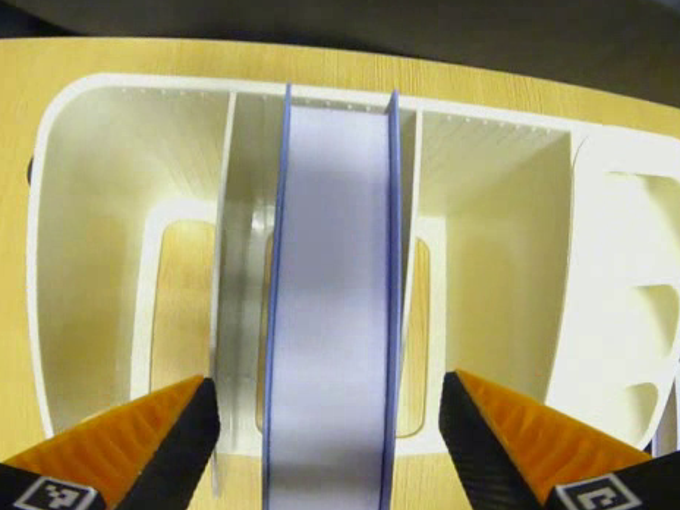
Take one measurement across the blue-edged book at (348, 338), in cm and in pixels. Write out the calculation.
Actual size ≈ 3.1 cm
Edges: (267, 334), (398, 341)
Size in the image = sqrt((398 - 267)^2 + (341 - 334)^2) = 131 px
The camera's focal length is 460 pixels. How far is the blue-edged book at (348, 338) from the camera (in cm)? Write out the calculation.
Distance from the camera = focal length * actual size / size in the image = 460 * 3.1 / 131 = 10.9 cm
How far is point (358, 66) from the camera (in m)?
0.41
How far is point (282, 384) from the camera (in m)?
0.10
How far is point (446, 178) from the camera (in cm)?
27.1
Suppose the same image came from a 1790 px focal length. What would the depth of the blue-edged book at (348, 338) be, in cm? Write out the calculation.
Distance from the camera = focal length * actual size / size in the image = 1790 * 3.1 / 131 = 42.4 cm
